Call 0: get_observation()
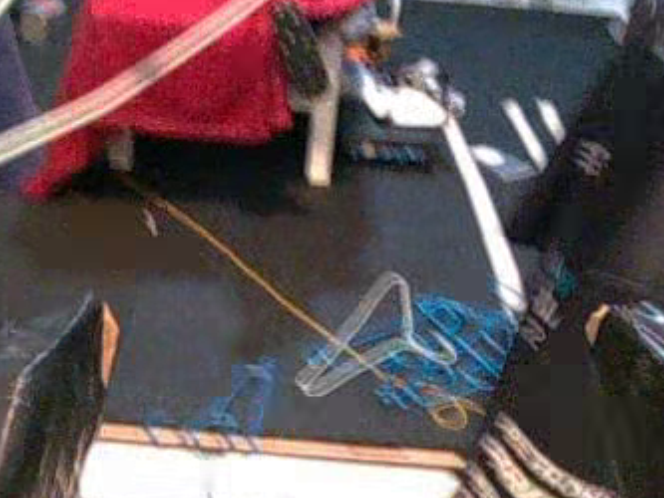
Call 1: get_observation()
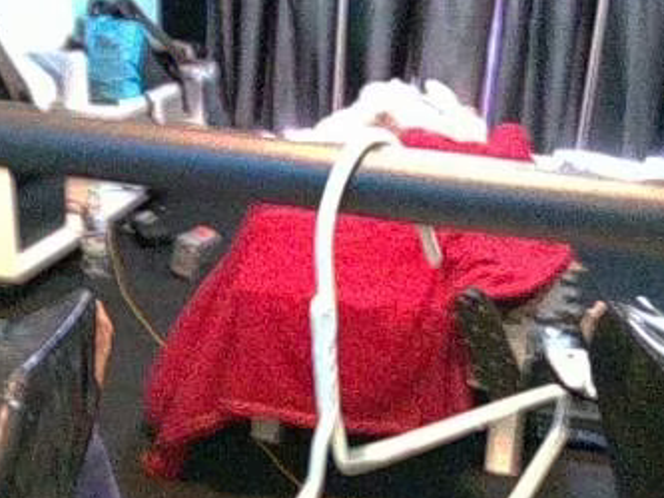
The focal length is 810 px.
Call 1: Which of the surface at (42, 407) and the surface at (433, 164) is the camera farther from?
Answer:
The surface at (433, 164).
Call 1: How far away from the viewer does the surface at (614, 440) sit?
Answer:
~10.2 cm.
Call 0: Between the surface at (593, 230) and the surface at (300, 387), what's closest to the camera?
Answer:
The surface at (593, 230).
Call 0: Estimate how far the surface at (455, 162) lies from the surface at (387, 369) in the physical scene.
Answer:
~74.6 cm.
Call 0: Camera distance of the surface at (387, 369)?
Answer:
~124.6 cm.
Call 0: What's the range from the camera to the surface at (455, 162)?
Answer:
~185.8 cm.
